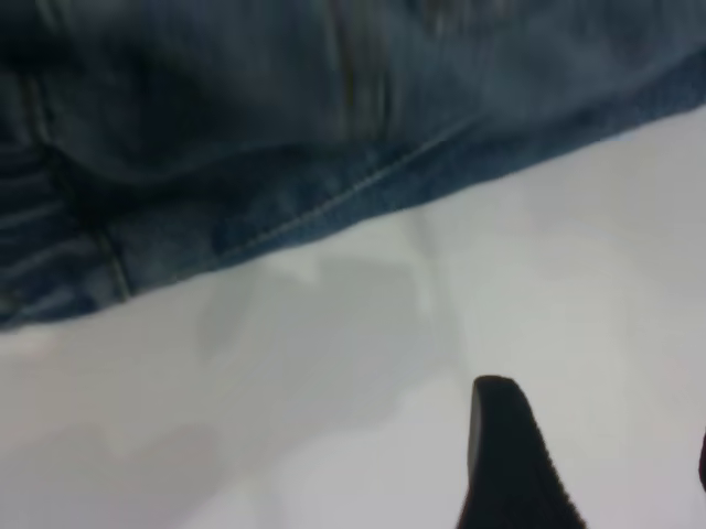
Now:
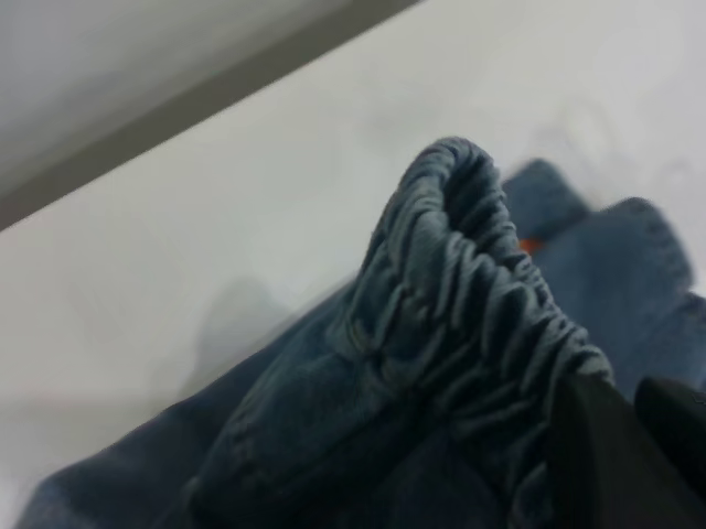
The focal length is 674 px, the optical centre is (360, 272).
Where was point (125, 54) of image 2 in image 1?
out of view
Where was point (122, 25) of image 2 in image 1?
out of view
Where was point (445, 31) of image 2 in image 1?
out of view
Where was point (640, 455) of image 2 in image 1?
on the gripper
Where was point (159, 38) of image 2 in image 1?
out of view
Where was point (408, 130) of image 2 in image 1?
out of view
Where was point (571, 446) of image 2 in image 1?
on the gripper
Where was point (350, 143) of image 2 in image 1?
out of view
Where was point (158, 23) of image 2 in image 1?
out of view
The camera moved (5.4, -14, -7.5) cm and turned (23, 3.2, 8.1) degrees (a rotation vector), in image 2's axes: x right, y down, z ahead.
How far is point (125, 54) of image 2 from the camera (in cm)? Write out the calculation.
In image 1: out of view, so can't triangulate
Depth by eye ≈ 41.9 cm
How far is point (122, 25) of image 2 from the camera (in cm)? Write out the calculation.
In image 1: out of view, so can't triangulate
Depth by eye ≈ 40.5 cm
